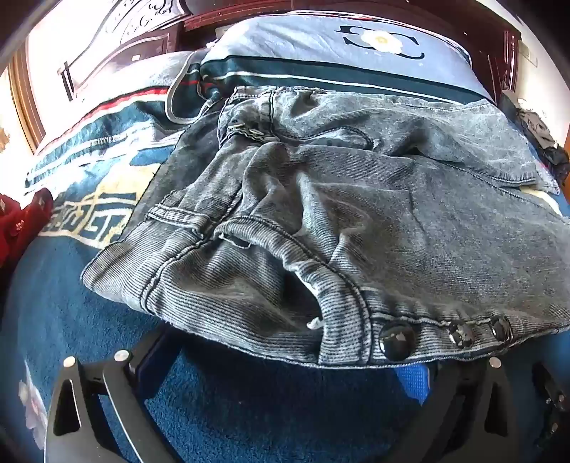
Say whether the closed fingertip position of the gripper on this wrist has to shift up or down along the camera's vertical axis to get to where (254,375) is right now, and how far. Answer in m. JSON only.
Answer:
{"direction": "down", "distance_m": 0.035}

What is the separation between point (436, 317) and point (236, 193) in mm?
123

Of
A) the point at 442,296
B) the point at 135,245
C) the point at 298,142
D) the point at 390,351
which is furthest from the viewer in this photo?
the point at 298,142

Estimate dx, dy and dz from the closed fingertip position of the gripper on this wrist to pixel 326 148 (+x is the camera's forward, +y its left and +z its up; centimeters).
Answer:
(2.9, -3.6, 11.1)

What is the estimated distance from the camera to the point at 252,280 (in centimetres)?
9.6

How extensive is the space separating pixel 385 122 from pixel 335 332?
0.167 meters

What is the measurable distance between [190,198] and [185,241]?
0.036m

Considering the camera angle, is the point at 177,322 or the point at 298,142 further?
the point at 298,142

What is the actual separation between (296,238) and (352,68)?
331 millimetres

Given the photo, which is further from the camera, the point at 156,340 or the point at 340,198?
the point at 340,198

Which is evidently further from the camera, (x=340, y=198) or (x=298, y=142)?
(x=298, y=142)

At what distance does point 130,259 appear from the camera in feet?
0.334

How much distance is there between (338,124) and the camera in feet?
0.532

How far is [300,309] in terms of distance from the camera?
89 millimetres

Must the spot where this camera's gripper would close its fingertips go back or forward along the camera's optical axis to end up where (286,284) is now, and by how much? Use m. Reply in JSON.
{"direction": "back", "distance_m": 0.035}

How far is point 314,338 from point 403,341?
0.034 meters

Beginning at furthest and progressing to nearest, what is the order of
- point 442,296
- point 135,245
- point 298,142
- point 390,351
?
1. point 298,142
2. point 135,245
3. point 442,296
4. point 390,351

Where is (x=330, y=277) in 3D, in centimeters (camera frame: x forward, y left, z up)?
(8.1, -1.9, -1.3)

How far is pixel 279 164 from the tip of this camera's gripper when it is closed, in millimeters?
91

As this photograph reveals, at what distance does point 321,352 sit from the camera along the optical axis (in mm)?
72

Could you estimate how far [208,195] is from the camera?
12.7cm

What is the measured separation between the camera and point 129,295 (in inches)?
3.42

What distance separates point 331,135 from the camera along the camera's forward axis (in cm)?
16.6

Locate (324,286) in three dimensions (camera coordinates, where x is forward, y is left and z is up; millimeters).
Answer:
(80, -16, -16)

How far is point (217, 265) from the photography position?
9.9 cm

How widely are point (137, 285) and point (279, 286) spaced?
6.8cm

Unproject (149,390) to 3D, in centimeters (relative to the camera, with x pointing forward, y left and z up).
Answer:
(6.0, 5.2, -5.8)
